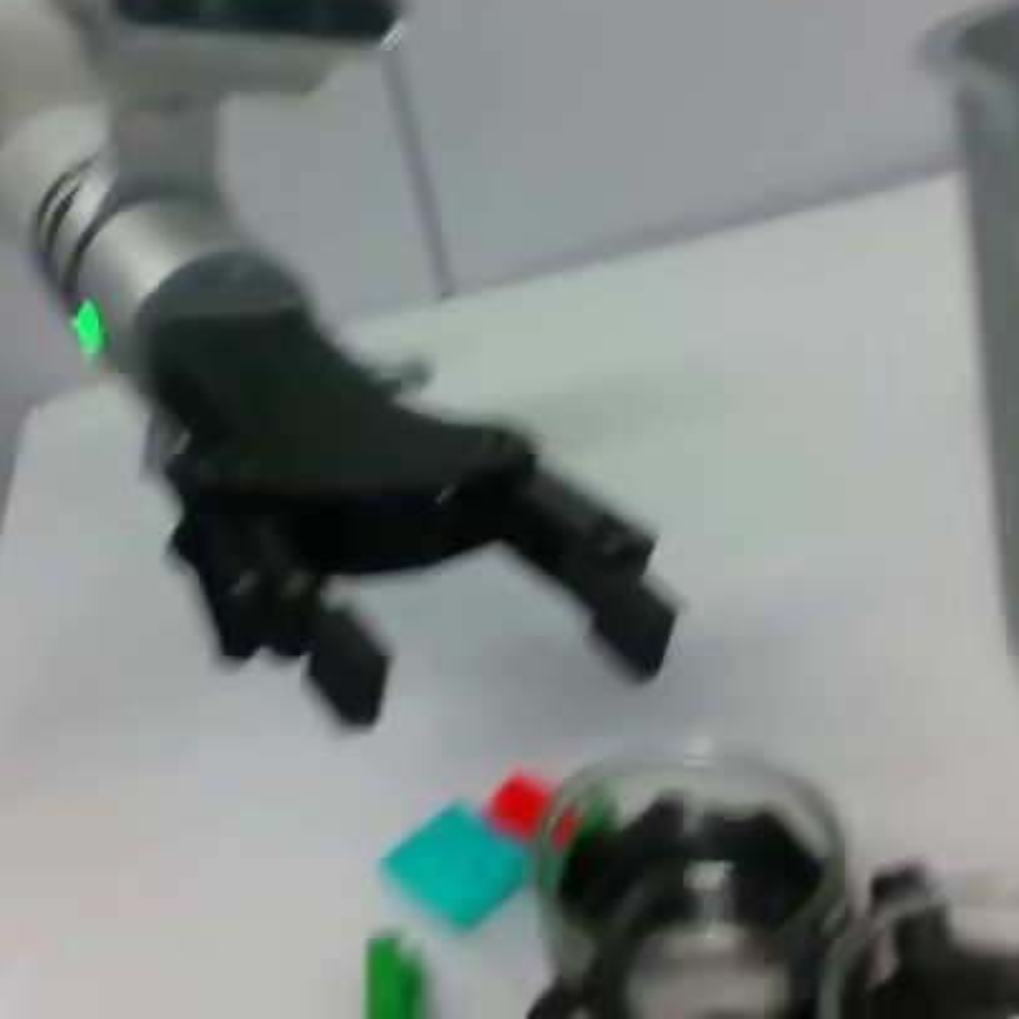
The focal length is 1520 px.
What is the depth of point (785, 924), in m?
0.355
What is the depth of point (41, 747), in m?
0.530
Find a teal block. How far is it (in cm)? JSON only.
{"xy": [457, 866], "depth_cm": 41.9}
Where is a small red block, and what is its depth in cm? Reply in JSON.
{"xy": [515, 810], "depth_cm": 44.0}
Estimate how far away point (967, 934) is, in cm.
35.7
